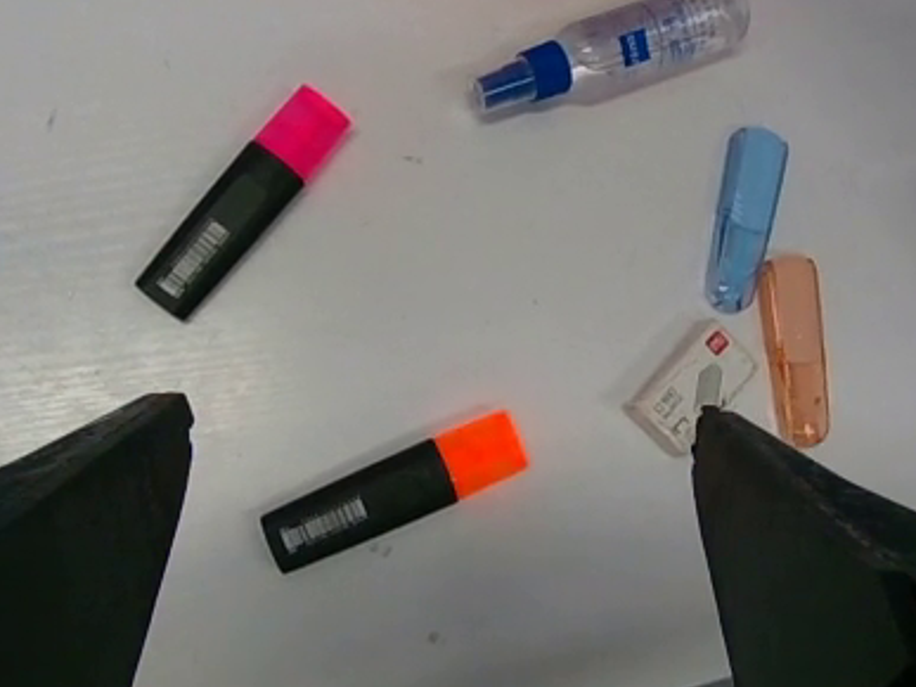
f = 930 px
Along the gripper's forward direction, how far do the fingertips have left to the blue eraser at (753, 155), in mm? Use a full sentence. The approach depth from the fingertips to the blue eraser at (753, 155) is about 239 millimeters.
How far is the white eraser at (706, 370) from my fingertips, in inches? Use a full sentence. Distance from the claw tips to the white eraser at (706, 370) is estimated at 10.4 inches.
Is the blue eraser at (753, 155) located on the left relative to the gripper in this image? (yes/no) no
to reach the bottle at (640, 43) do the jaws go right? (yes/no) yes
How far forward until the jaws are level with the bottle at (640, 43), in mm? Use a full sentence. Along where the gripper points, the separation between its tips and the bottle at (640, 43) is 257 millimeters.
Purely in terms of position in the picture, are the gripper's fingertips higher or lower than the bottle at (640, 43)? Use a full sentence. In the picture, the gripper's fingertips appear lower than the bottle at (640, 43).
